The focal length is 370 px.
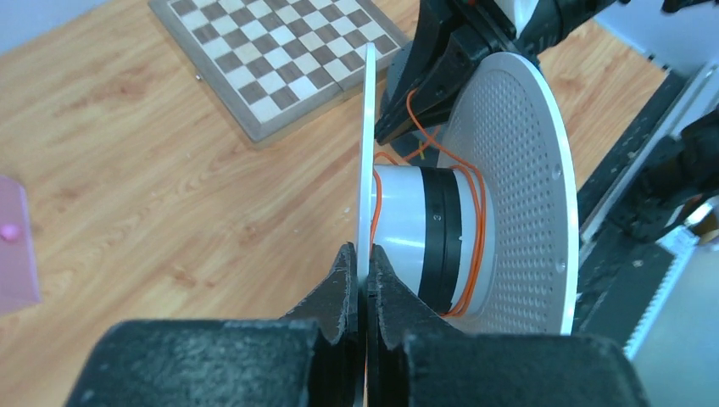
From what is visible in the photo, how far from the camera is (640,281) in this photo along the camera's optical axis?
479 mm

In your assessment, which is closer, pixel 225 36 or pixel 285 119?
pixel 285 119

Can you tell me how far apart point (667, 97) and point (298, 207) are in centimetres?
65.0

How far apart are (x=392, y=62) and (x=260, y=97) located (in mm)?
183

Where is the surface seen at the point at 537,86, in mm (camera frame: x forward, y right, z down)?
(130, 61, -43)

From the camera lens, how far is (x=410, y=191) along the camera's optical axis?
0.167 meters

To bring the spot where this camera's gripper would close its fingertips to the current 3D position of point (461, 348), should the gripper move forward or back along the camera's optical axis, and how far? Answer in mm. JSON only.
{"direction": "back", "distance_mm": 116}

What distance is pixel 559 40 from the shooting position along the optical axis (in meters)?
0.233

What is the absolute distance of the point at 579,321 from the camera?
45.1cm

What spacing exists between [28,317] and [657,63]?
3.335 feet

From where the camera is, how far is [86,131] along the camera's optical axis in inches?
18.61

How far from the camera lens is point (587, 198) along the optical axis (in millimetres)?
531

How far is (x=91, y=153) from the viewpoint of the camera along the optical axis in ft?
1.519

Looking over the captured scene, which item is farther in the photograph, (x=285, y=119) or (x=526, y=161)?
(x=285, y=119)

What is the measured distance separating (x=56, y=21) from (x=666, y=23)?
0.988m

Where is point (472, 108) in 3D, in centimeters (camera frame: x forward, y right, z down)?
(18.8, 5.5, -5.0)

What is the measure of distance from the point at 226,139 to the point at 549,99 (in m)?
0.447

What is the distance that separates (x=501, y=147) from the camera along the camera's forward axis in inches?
6.12

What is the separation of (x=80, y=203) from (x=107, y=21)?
0.289 m

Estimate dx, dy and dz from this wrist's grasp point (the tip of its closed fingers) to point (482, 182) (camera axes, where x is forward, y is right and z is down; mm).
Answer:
(20, 55, -29)

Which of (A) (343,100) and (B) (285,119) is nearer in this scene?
(B) (285,119)

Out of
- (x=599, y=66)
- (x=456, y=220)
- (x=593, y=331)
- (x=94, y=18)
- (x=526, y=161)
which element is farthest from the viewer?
(x=599, y=66)

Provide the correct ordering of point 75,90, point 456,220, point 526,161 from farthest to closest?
point 75,90 → point 456,220 → point 526,161

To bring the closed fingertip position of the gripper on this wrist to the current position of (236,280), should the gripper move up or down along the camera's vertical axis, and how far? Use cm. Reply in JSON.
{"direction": "down", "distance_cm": 6.8}

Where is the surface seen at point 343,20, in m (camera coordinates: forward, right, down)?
(0.556, -0.034, -0.284)

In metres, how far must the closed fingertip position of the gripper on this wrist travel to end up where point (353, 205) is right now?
0.329

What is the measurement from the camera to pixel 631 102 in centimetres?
60.0
